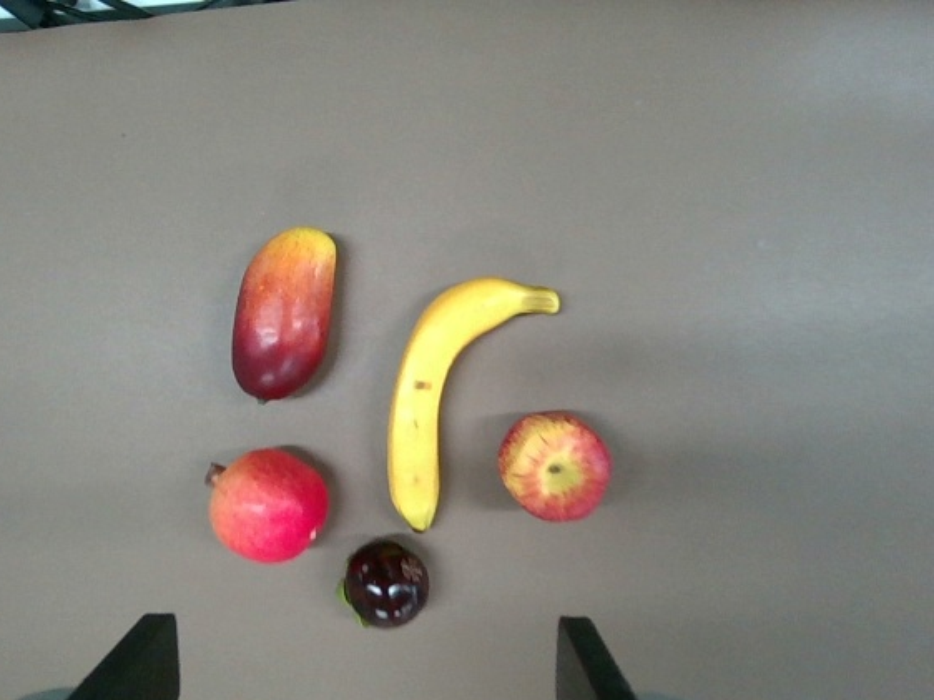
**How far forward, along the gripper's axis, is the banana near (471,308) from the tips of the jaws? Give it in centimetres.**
Approx. 27.7 centimetres

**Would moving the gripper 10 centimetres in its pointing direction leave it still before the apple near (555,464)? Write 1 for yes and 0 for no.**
1

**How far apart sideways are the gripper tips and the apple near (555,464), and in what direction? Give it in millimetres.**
103 millimetres right

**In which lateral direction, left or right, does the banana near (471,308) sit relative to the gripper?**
Right

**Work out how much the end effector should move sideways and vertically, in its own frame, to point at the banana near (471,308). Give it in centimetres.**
5.2 centimetres right; 10.4 centimetres up

